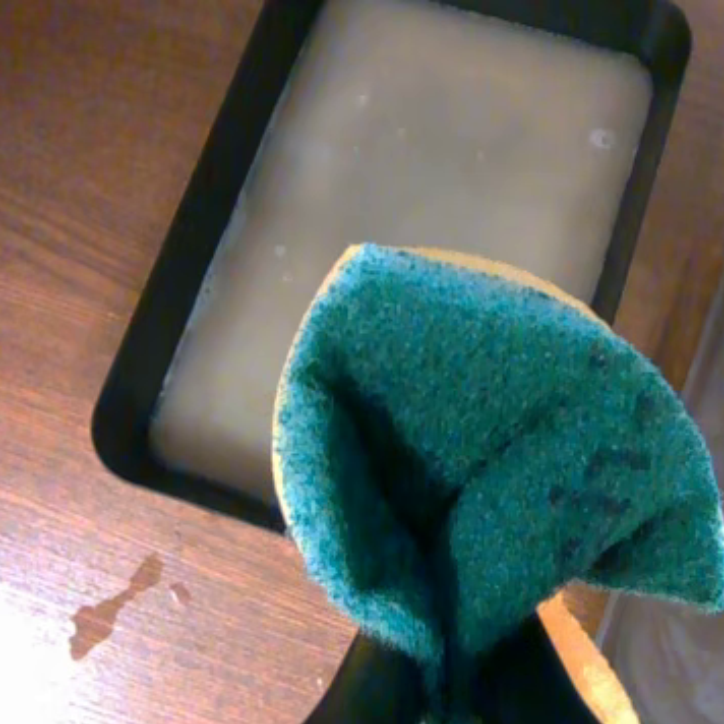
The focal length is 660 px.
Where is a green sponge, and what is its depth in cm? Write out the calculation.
Pixel: (491, 458)
Edge pixels: (293, 537), (657, 374)
Size in pixels = sqrt((657 - 293)^2 + (537 - 374)^2) = 399 px
Physical size: about 4.3 cm
Distance = focal length * physical size / size in pixels = 660 * 4.3 / 399 = 7.1 cm
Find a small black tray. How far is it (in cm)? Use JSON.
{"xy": [635, 37], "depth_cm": 31.0}
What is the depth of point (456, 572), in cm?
7.5
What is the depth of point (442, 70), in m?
0.326
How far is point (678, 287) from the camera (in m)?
0.307
